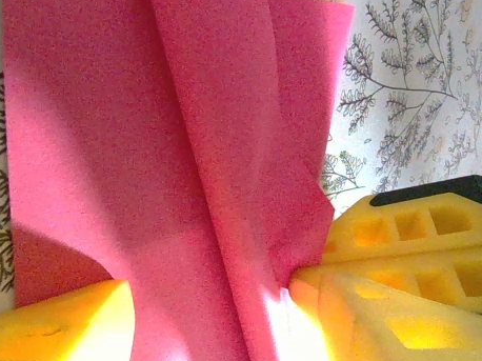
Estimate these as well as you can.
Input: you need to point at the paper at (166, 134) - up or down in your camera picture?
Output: up
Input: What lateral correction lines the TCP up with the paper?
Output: 13 millimeters left
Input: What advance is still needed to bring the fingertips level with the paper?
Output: approximately 12 millimeters
